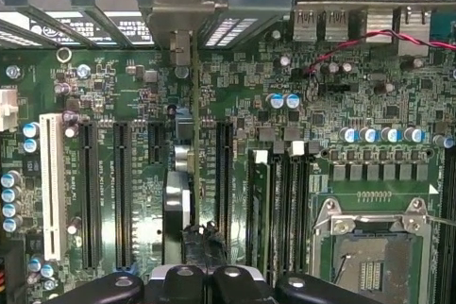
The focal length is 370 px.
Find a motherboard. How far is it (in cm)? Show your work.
Location: (314, 166)
Edges: (2, 160), (445, 176)
Span in pixels = √((445 − 2)² + (176 − 160)²) = 443 px
True span ≈ 27.5 cm
Distance = focal length × true span / span in pixels = 370 × 27.5 / 443 = 23.0 cm
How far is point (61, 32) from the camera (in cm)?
16.9
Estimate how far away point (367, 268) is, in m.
0.235
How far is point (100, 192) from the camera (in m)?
0.227
